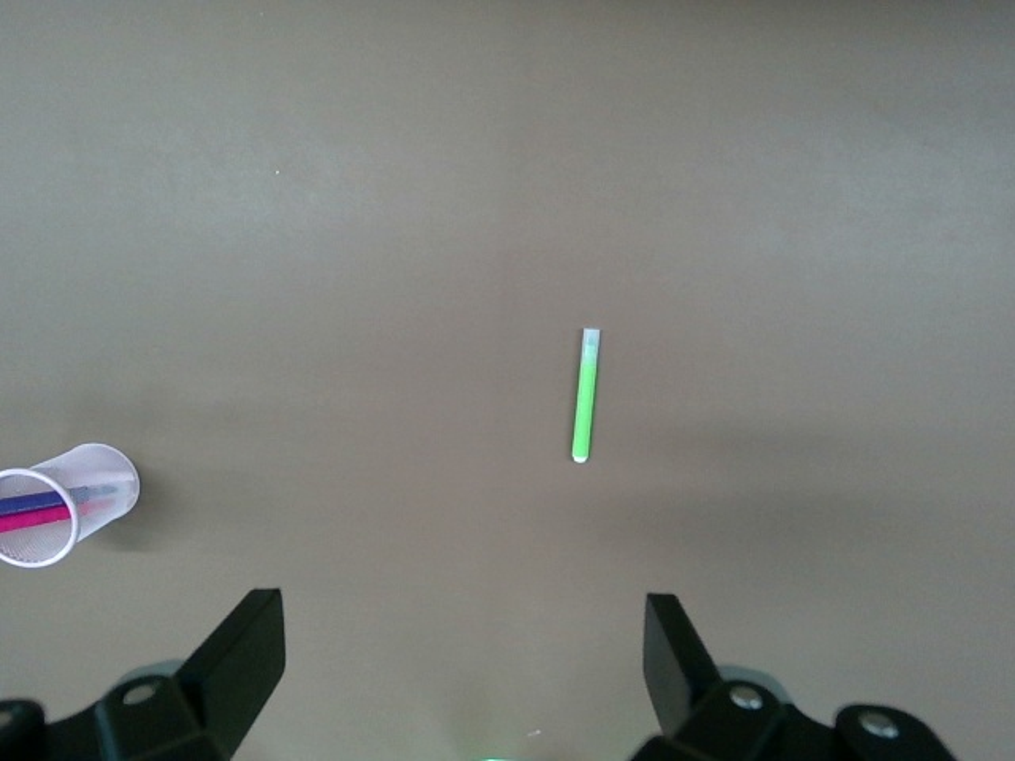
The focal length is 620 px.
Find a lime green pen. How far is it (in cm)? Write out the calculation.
Location: (590, 336)
Edge pixels: (579, 462), (592, 328)
Apparent span = sqrt((592 - 579)^2 + (462 - 328)^2) = 135 px
Real span ≈ 13.1 cm
Distance from the camera = focal length * real span / apparent span = 620 * 13.1 / 135 = 60.2 cm
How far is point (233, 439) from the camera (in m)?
0.609
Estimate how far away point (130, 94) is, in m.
0.551
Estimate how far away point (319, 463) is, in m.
0.613
